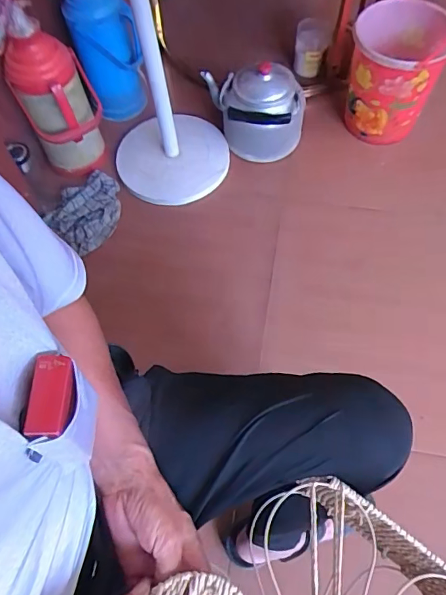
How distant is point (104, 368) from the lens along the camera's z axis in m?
0.483

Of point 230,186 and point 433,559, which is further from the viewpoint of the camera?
point 230,186

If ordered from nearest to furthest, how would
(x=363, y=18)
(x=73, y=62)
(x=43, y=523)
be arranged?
(x=43, y=523) → (x=73, y=62) → (x=363, y=18)

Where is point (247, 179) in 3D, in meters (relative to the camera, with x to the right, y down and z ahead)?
(0.065, -0.306, 1.204)

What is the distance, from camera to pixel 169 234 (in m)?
1.114

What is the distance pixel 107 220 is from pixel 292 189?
1.554 ft

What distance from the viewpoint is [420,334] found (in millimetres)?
992

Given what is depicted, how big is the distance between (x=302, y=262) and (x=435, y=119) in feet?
1.924

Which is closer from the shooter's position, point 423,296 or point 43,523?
point 43,523

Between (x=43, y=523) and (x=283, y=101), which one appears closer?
(x=43, y=523)

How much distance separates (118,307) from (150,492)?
66.9 centimetres

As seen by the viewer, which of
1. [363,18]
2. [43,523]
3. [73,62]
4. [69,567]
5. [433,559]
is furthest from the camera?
[363,18]

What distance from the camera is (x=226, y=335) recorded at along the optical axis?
103.8 cm

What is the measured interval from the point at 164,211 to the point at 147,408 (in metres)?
0.747

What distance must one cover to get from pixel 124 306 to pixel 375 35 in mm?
896

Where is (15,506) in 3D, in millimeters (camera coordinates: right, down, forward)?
(-149, 150, 326)

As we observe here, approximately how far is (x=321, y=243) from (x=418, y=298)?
0.266m

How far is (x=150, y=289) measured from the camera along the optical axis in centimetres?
105.7

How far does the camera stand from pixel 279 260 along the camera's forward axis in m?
1.117

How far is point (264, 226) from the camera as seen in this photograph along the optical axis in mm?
1154

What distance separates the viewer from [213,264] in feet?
3.520

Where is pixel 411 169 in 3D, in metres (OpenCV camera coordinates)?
(0.461, -0.311, 1.125)

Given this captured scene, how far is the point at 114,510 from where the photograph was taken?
44.4 cm
